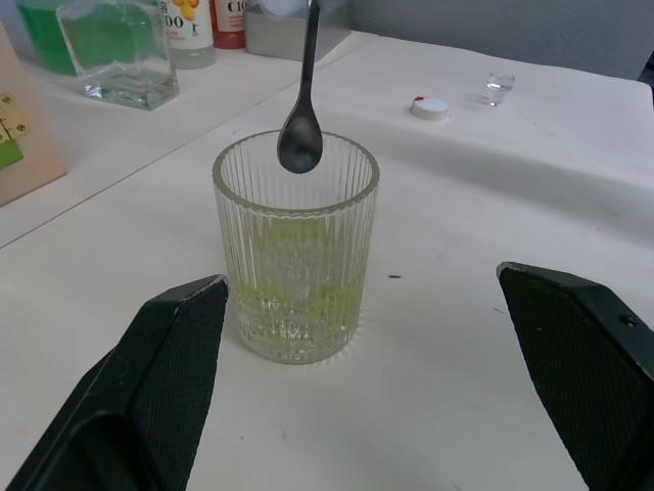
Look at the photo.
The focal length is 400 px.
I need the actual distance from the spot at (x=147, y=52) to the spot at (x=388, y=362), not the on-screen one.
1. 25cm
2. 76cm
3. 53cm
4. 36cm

4

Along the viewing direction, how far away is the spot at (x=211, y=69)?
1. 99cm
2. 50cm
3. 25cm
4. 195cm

2

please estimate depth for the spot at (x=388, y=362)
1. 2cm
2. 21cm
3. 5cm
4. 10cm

2

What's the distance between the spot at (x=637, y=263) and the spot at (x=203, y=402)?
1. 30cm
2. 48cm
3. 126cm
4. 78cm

1

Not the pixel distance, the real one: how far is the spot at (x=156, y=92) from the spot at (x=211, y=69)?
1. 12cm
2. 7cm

1

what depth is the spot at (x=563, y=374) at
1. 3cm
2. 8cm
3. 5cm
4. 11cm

2

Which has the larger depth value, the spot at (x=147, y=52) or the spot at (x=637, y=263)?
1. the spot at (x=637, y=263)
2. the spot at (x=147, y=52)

2

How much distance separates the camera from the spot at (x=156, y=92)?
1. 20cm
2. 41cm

2

